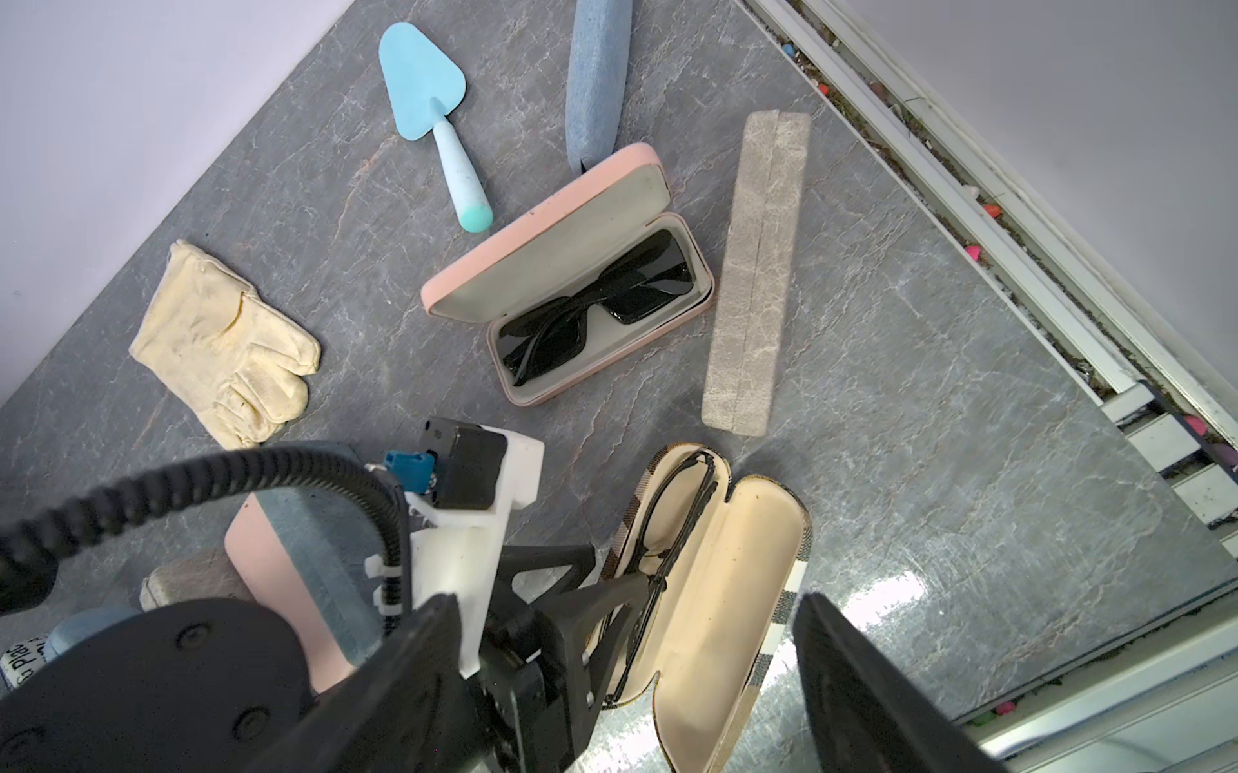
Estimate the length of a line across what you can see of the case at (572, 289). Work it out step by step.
True span ≈ 16.5 cm
Edge pixels: (488, 346), (680, 217)
Span in the image = √((680 - 488)² + (346 - 217)²) = 231 px
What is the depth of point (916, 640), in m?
0.241
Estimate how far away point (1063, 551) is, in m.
0.226
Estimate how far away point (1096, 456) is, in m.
0.226
